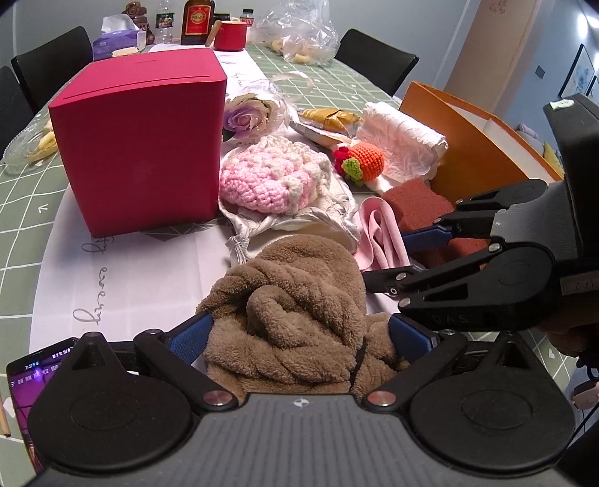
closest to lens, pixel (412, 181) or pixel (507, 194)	pixel (507, 194)
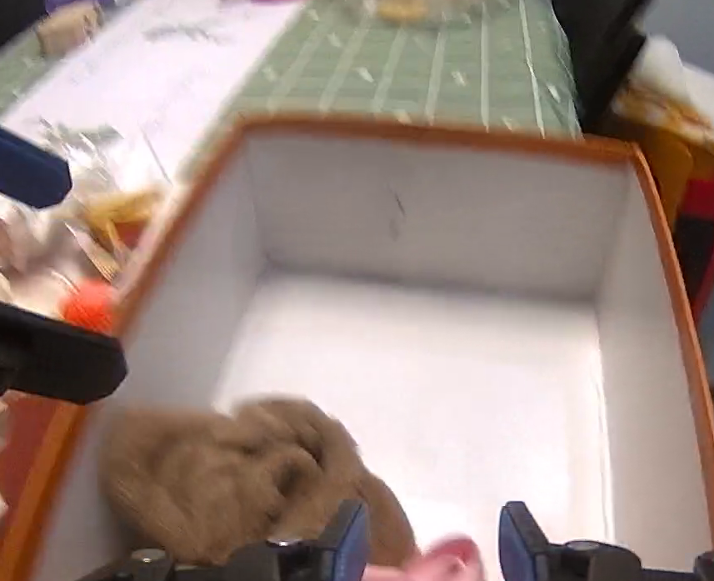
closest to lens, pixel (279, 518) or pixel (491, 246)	pixel (279, 518)
